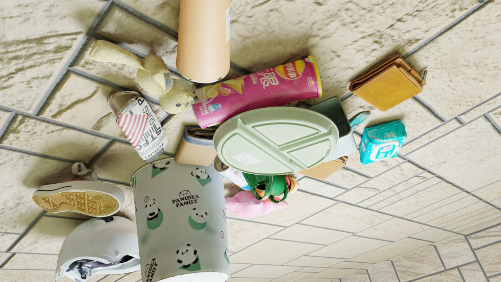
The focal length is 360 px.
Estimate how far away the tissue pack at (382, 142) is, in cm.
87.4
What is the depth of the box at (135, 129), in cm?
64.1
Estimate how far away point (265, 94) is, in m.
0.57
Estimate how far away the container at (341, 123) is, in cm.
74.9
